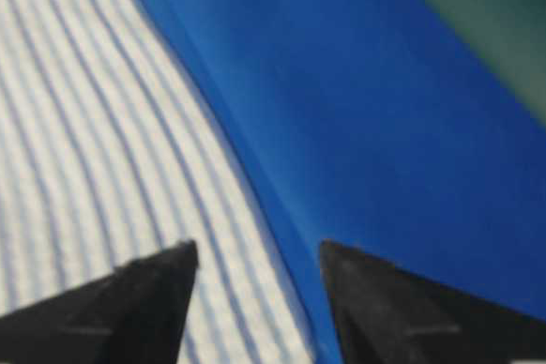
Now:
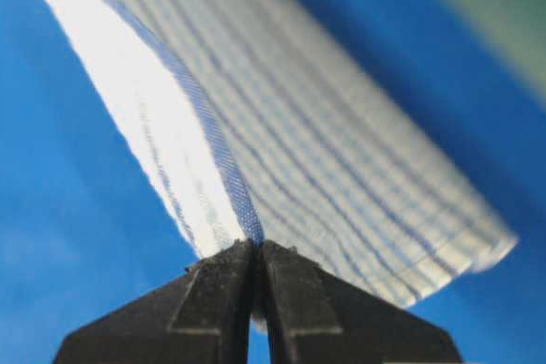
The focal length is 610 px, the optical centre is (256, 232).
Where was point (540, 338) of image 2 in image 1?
out of view
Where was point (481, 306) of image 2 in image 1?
out of view
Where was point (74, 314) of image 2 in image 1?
hidden
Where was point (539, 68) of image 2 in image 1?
out of view
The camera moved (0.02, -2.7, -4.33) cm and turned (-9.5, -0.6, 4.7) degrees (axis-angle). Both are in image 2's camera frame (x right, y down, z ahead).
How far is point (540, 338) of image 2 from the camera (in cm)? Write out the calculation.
In image 1: out of view, so can't triangulate
Estimated depth ≈ 32.3 cm
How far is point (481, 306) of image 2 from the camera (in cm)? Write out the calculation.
In image 1: out of view, so can't triangulate
Estimated depth ≈ 33.3 cm
